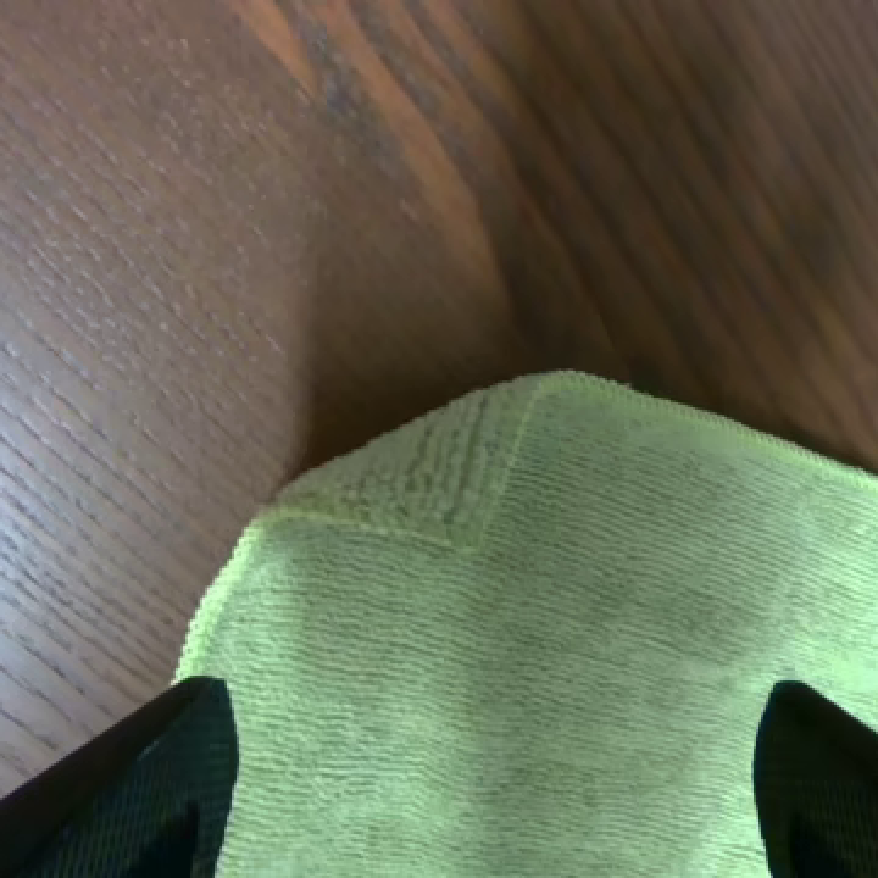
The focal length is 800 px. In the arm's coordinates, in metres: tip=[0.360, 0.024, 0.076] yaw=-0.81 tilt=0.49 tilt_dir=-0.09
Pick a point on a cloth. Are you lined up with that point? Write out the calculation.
Cloth: pixel (518, 601)
Spot straight below the gripper: (344, 550)
Offset right in the image ≈ 0.039 m
Offset up in the image ≈ -0.015 m
Image right, in the arm's axes = (cos(yaw), sin(yaw)) = (cos(-0.81), sin(-0.81)) = (0.689, -0.724)
Image up, in the arm's axes = (-sin(yaw), cos(yaw)) = (0.724, 0.689)
Move = offset right × image right + offset up × image up = 0.039 × (0.689, -0.724) + (-0.015) × (0.724, 0.689) = (0.016, -0.039) m
Target = tip + move = (0.360, 0.024) + (0.016, -0.039) = (0.376, -0.015) m
Distance to move = √(0.016² + (-0.039)²) = 0.042 m
Lined up (within 0.02 m)? 0.042 ≥ 0.02, so no
